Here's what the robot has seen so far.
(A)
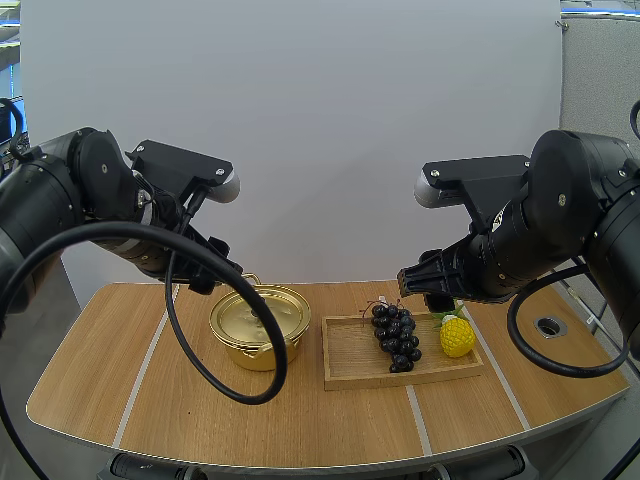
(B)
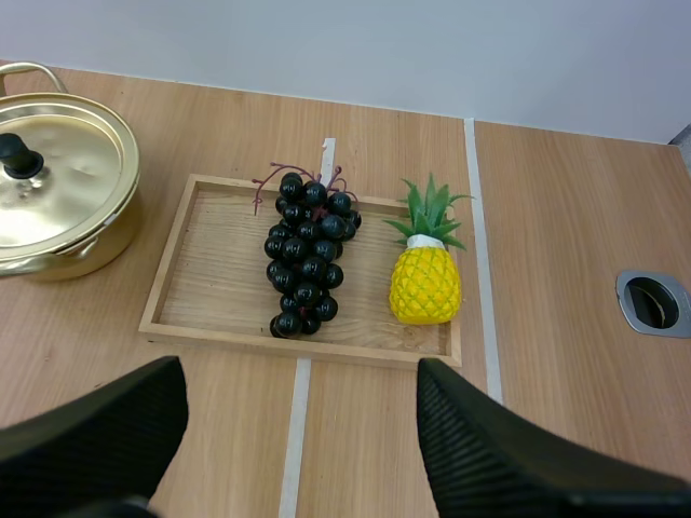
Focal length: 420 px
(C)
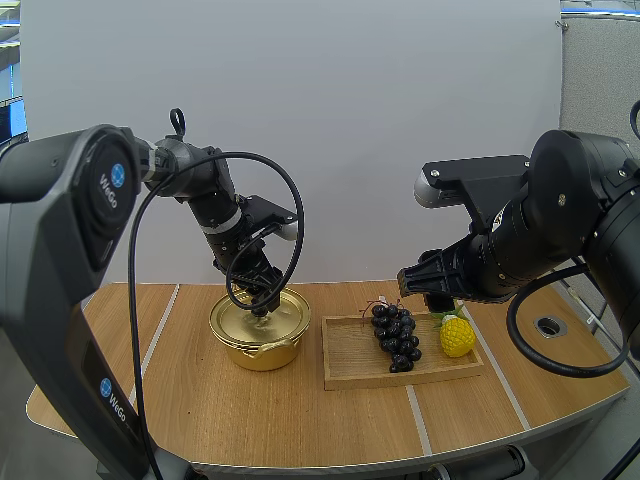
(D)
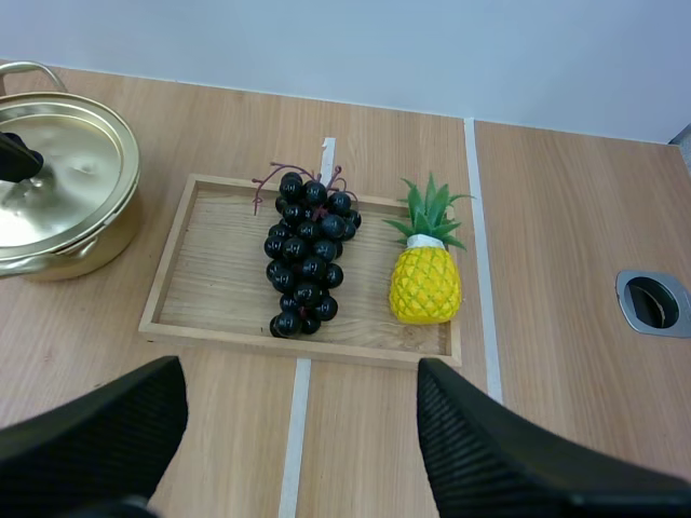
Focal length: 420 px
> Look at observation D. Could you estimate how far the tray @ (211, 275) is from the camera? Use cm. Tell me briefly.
It's about 37.1 centimetres away.
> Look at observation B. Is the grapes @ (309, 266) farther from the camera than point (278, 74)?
no
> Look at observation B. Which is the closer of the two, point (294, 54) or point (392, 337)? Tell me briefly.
Point (392, 337), it seems.
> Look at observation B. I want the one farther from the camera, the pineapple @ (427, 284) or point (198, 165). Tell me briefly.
Point (198, 165) is further away.
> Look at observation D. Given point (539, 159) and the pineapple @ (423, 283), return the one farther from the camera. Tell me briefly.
The more distant is point (539, 159).
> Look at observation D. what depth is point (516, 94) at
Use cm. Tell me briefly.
It's 47.2 centimetres away.
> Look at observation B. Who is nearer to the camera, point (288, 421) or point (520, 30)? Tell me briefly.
That would be point (288, 421).
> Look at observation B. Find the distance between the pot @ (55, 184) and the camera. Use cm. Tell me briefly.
That's 32.4 centimetres.
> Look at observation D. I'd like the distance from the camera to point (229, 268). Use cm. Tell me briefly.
Close to 37.7 centimetres.
